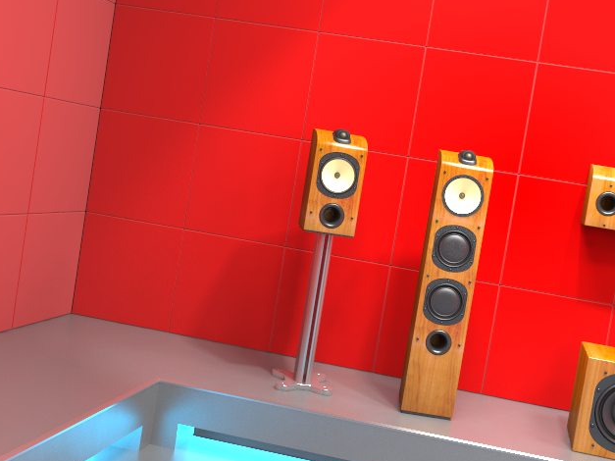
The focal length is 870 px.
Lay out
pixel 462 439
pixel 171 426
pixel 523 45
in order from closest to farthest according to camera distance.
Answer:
pixel 462 439 → pixel 171 426 → pixel 523 45

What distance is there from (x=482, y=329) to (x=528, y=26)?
1355 mm

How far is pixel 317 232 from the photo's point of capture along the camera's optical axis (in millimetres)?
3441

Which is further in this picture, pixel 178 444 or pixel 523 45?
pixel 523 45

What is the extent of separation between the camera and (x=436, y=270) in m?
3.33

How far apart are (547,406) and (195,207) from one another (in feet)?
6.08

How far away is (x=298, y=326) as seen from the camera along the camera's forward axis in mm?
4054

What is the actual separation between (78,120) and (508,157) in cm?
196

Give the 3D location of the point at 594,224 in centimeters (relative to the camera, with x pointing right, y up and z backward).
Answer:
(118, 3, -350)

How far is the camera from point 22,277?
384 centimetres

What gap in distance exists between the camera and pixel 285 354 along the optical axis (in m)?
4.08

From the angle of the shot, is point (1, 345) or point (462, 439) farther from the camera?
point (1, 345)

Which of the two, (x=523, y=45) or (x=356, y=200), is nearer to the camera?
(x=356, y=200)

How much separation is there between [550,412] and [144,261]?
6.56ft

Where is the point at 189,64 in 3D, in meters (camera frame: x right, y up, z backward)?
(-0.55, 0.78, -4.13)

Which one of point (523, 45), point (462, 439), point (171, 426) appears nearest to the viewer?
point (462, 439)

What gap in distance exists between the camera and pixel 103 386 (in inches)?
125

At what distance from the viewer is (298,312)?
4.05m

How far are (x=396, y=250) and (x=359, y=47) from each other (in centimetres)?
94

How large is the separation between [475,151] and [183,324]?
1589mm

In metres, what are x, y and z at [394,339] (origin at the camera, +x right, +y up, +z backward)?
(0.40, -0.50, -3.95)

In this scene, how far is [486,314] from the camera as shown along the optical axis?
12.6ft

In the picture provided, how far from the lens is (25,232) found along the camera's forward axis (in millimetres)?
3807
